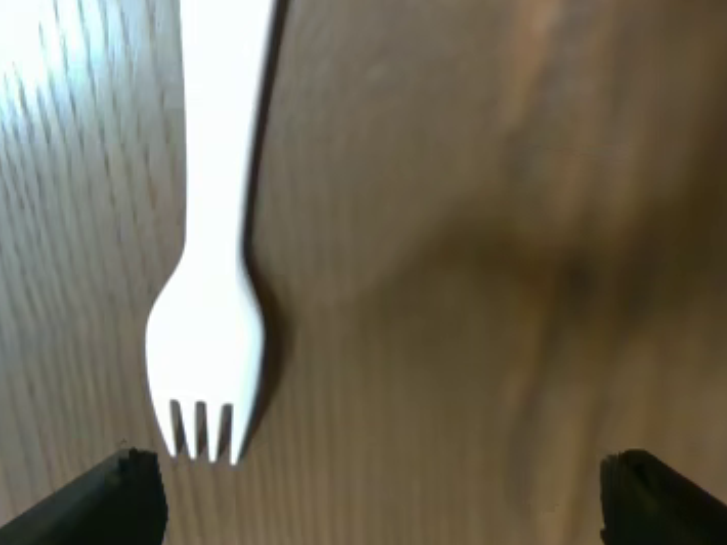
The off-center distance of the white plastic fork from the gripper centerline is 42 mm left.
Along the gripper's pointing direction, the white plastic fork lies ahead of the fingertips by 61 mm.
